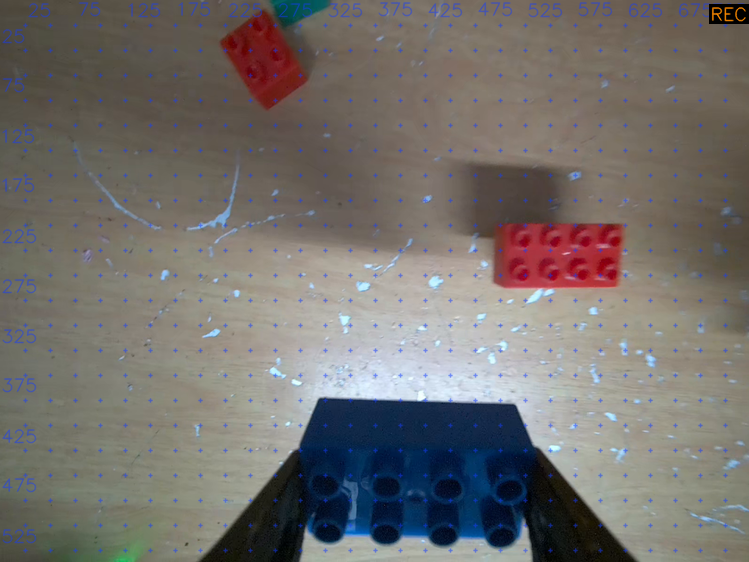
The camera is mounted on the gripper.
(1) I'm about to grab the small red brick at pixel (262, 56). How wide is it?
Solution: 0.031 meters
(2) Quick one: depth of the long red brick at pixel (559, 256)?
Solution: 0.161 meters
